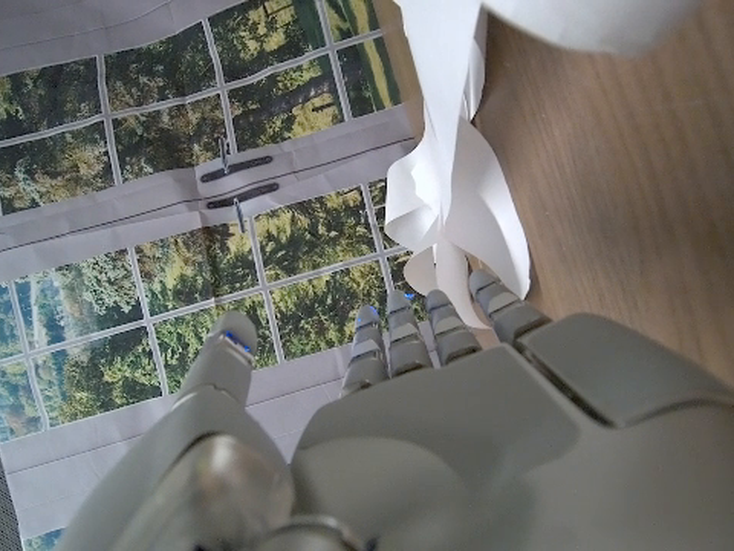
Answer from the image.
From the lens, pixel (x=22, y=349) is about 54.5 cm away.
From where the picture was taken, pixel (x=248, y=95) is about 59.4 cm away.
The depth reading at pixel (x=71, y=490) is 54.4 cm.
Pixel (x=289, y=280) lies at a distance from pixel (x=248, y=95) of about 30.6 cm.
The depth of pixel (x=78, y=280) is 55.3 cm.
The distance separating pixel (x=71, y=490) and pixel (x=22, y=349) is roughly 22.6 cm.
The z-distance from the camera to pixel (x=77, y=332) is 55.0 cm.
